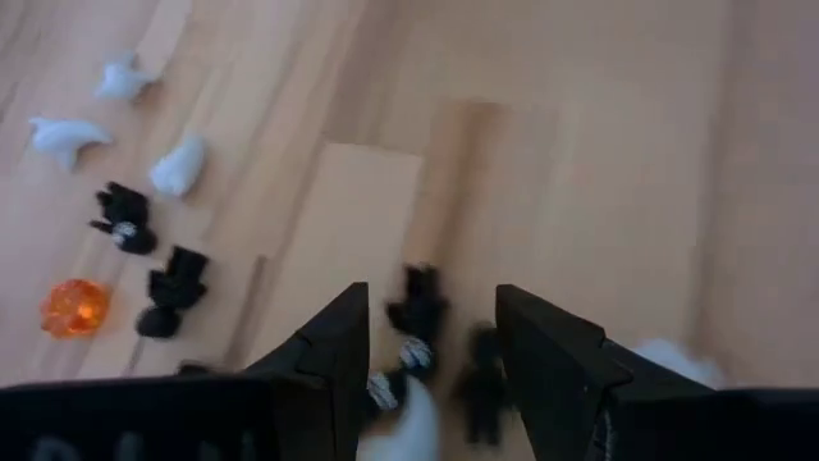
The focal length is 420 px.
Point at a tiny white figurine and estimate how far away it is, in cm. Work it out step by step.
Pixel: (174, 172)
Endpoints: (158, 190), (203, 145)
Span in the image = √((203 − 158)² + (190 − 145)²) = 64 px
Real span ≈ 2.6 cm
Depth = focal length × real span / span in the image = 420 × 2.6 / 64 = 17.1 cm
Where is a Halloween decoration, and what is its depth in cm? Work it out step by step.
Pixel: (123, 204)
Endpoints: (115, 242), (139, 194)
Span in the image = √((139 − 115)² + (242 − 194)²) = 54 px
Real span ≈ 2.1 cm
Depth = focal length × real span / span in the image = 420 × 2.1 / 54 = 16.3 cm
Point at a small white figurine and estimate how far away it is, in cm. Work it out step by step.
Pixel: (123, 82)
Endpoints: (107, 64), (134, 97)
Span in the image = √((134 − 107)² + (97 − 64)²) = 43 px
Real span ≈ 1.9 cm
Depth = focal length × real span / span in the image = 420 × 1.9 / 43 = 18.6 cm
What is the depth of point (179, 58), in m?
0.194
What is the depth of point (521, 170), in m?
0.145
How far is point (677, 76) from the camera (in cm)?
14.3
